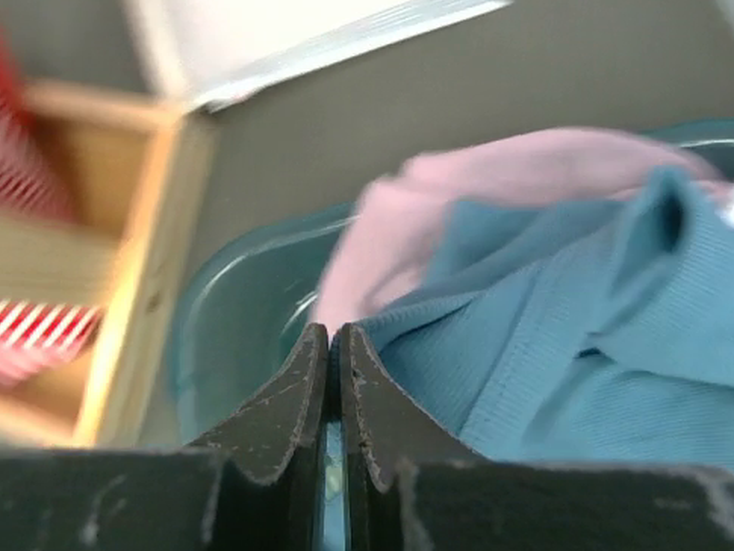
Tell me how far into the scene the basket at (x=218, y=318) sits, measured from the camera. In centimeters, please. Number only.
33.9

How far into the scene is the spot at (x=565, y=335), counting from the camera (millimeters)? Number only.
216

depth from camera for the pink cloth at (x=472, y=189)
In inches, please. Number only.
11.3

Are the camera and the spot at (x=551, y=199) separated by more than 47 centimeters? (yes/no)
No

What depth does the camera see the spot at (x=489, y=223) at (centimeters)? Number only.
27.2

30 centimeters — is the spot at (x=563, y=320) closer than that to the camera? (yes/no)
Yes

